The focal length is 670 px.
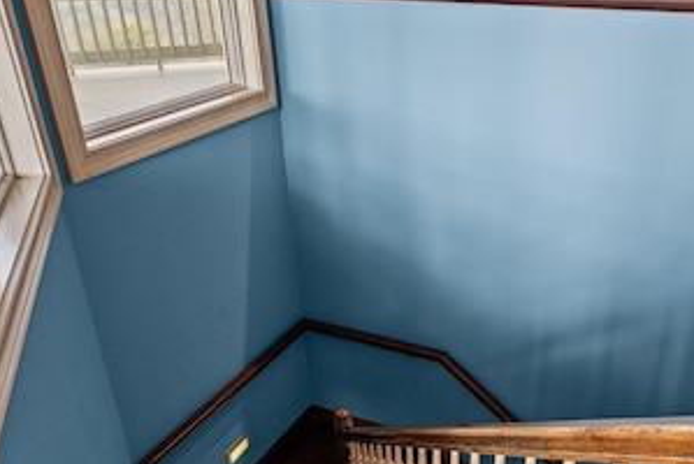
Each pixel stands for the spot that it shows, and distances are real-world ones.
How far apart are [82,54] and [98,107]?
233 mm

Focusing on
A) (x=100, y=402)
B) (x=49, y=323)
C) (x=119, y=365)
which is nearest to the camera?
(x=49, y=323)

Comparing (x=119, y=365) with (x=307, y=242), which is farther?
(x=307, y=242)

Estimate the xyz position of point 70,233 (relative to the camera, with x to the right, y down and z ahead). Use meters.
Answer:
(-0.95, 0.02, 2.50)

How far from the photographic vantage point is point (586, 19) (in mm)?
2719

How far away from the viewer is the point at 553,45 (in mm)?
2836

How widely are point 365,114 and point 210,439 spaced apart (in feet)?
6.19

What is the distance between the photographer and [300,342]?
4.44 metres

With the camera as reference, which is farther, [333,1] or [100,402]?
[333,1]

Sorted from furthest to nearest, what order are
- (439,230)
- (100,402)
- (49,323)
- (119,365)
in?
(439,230)
(119,365)
(100,402)
(49,323)

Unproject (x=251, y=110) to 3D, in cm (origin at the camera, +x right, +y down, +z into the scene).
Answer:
(-45, -60, 352)

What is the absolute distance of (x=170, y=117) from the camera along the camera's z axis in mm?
3059

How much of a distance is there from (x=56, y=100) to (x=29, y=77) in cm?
14

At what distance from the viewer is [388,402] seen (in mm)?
4345

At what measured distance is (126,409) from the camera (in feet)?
9.63

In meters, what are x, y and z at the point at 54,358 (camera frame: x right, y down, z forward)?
(-0.82, 0.37, 2.01)

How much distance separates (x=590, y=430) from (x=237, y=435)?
3161 millimetres

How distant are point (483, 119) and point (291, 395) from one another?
7.44ft

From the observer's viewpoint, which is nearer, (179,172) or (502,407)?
(179,172)

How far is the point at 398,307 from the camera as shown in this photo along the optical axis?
399cm

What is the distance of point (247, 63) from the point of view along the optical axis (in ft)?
11.8

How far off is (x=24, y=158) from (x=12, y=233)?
0.41 metres

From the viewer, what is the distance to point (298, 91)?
12.0ft
